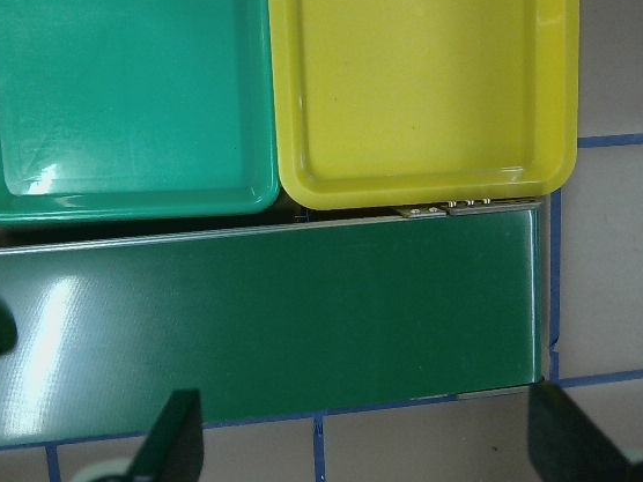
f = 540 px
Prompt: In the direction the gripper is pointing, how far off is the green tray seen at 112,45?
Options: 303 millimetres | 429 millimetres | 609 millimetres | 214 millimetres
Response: 303 millimetres

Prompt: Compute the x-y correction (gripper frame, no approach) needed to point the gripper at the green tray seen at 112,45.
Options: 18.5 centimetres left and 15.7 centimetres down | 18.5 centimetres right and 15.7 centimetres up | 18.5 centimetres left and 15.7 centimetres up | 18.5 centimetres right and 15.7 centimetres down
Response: 18.5 centimetres left and 15.7 centimetres up

